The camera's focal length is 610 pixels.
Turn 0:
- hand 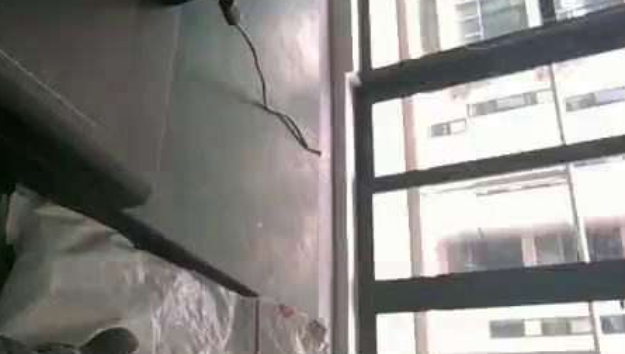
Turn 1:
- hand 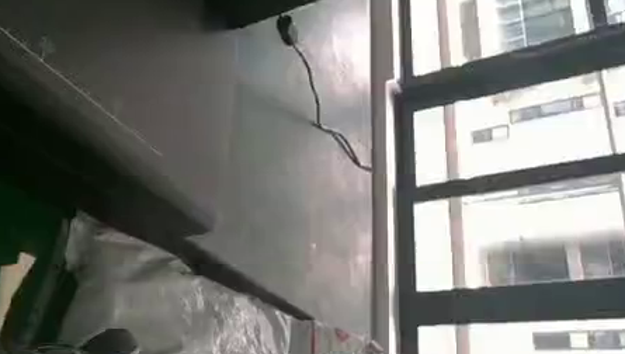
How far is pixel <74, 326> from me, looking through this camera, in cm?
34.0
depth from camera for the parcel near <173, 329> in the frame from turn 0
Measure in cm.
40.4
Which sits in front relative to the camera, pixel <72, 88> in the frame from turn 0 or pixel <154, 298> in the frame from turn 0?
pixel <72, 88> in the frame from turn 0
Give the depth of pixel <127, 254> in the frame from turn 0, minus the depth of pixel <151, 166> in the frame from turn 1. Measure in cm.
7.3
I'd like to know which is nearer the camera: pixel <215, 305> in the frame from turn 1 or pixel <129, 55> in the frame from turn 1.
pixel <129, 55> in the frame from turn 1
